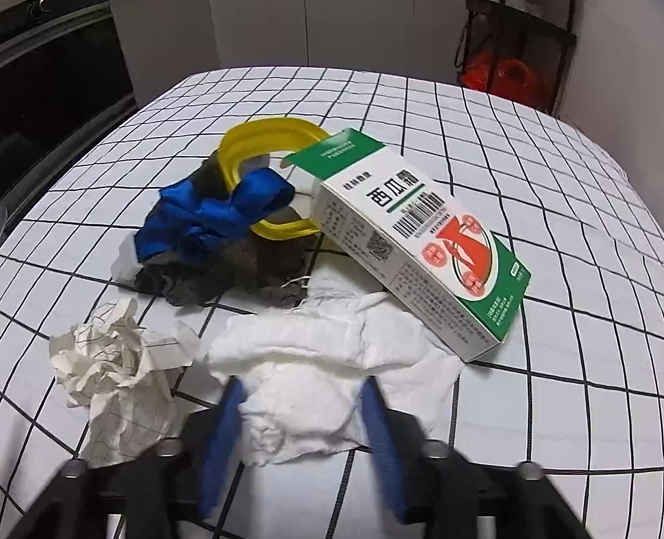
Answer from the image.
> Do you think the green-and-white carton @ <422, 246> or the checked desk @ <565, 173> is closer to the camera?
the green-and-white carton
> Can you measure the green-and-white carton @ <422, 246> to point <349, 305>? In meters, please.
0.042 m
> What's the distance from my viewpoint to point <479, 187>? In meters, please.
0.229 m
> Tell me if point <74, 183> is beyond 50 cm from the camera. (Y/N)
N
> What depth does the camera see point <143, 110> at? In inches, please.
14.9 in
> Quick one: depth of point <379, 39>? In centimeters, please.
90.8 cm
